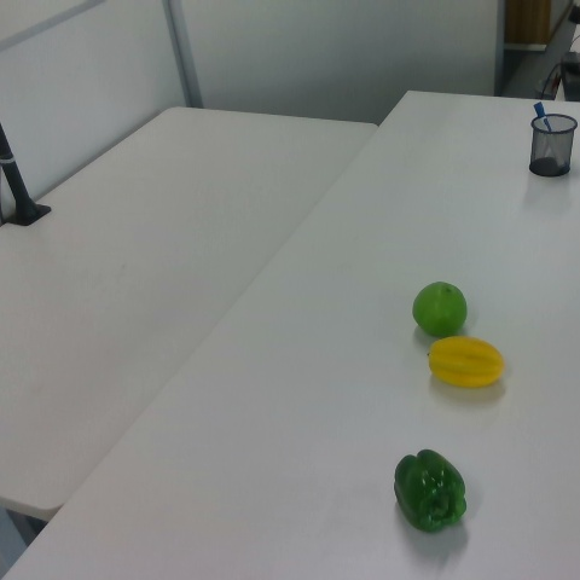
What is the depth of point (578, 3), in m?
1.124
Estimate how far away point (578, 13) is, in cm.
112.5
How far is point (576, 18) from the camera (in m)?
1.130
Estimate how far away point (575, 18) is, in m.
1.130
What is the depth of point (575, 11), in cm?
112.9
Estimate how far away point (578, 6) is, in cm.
112.3
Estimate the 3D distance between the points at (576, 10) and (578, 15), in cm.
0.7
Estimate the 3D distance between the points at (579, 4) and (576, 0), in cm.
0.7
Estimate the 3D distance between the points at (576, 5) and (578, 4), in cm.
0.2
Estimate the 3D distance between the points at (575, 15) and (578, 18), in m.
0.008
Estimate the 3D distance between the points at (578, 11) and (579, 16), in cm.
0.9
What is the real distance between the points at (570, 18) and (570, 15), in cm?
0.8
